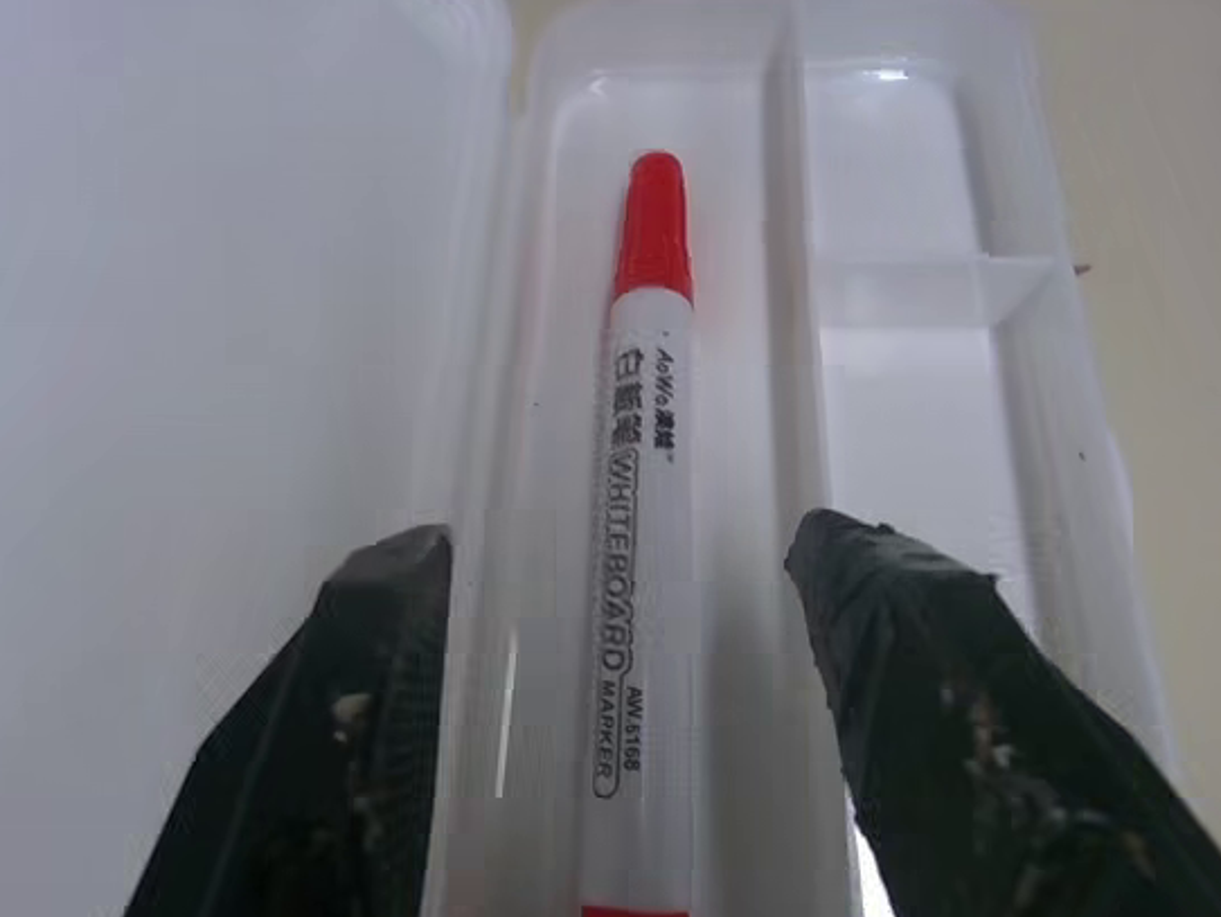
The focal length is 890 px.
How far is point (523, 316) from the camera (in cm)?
15.2
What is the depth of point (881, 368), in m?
0.143
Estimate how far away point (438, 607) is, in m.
0.103
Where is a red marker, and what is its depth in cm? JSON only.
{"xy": [643, 584], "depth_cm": 12.2}
